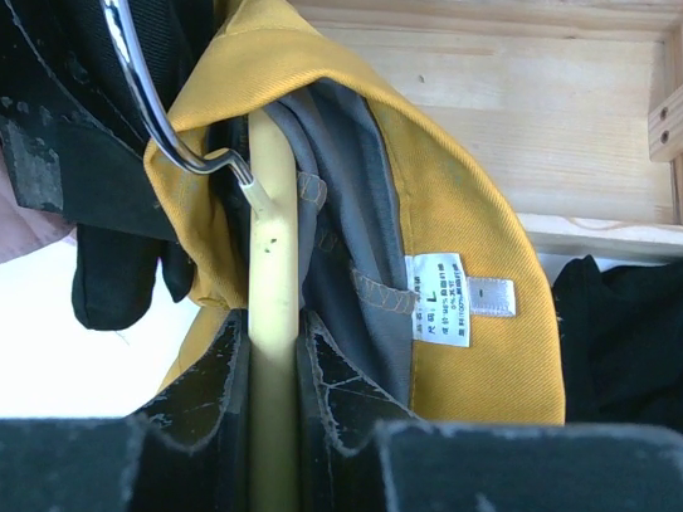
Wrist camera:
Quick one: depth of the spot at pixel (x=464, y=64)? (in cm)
54.6
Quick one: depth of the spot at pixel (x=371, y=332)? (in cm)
15.4
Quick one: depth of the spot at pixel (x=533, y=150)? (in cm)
52.1
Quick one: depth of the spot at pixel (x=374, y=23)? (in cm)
55.1
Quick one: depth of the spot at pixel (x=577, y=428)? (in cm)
3.5
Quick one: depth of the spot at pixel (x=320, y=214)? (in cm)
15.1
